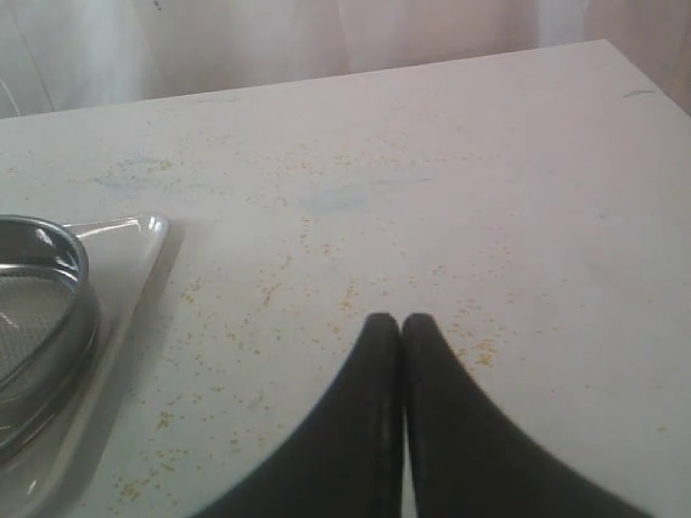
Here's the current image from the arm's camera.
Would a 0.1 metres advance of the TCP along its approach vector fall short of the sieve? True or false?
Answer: True
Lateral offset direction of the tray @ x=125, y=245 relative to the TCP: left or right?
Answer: Confirmed: left.
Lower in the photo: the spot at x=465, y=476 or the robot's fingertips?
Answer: The spot at x=465, y=476 is lower in the photo.
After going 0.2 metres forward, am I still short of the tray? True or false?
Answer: True
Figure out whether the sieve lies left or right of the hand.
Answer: I'd say left.
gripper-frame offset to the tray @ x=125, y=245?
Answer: It's 0.194 metres to the left, 0.115 metres down and 0.313 metres forward.
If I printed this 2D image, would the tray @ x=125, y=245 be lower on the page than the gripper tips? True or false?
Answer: False.
